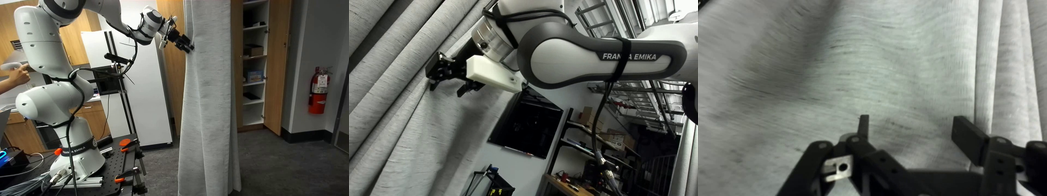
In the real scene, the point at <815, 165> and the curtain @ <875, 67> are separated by 13.7 cm, point to point.
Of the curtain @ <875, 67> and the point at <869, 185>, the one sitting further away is the curtain @ <875, 67>.
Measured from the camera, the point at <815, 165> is 9.6 cm away.
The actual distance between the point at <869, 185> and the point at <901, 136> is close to 8.5 cm.
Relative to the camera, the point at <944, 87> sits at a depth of 18.6 cm.
